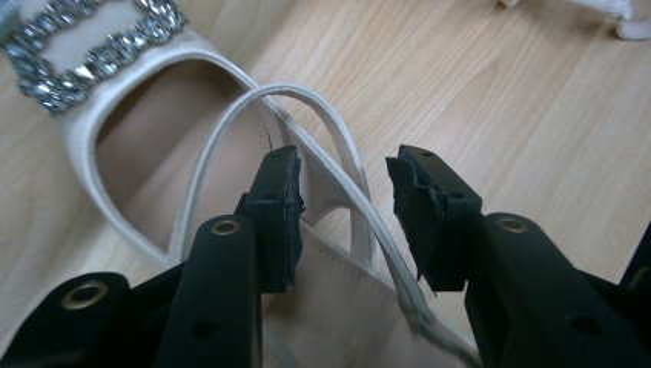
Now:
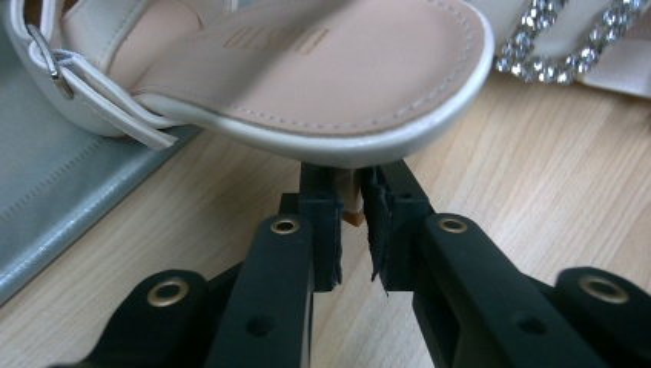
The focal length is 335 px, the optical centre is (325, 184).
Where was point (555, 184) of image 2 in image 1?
[398, 58]
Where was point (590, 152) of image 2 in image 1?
[436, 29]
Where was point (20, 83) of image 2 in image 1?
out of view
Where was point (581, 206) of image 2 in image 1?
[417, 77]
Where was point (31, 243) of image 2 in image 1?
out of view
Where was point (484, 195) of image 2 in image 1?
[332, 66]
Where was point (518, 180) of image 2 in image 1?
[365, 53]
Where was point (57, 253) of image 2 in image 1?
out of view
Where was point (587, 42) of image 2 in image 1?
out of view
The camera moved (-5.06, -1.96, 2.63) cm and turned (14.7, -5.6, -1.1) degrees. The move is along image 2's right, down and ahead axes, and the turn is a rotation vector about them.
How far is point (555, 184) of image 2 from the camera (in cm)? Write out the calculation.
In image 1: (398, 58)
Lens distortion: small
With the camera's turn undone = (398, 58) rotated by (-14.7, 5.6, 1.1) degrees = (429, 149)
Parallax in x = 429 − 555 = -126 px
Pixels from centre = 429 − 325 = 104 px
Depth = (focal length × move right − pixels from centre × move ahead) ÷ parallax = (335 × (-5.06) − 104 × 2.63) ÷ (-126) = (-1695.1 − 273.52) ÷ (-126) = -1968.62 ÷ (-126) = 15.6 cm
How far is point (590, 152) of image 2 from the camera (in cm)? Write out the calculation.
In image 1: (436, 29)
Lens distortion: small
With the camera's turn undone = (436, 29) rotated by (-14.7, 5.6, 1.1) degrees = (465, 123)
Parallax in x = 465 − 590 = -125 px
Pixels from centre = 465 − 325 = 140 px
Depth = (focal length × move right − pixels from centre × move ahead) ÷ parallax = (335 × (-5.06) − 140 × 2.63) ÷ (-125) = (-1695.1 − 368.2) ÷ (-125) = -2063.3 ÷ (-125) = 16.5 cm
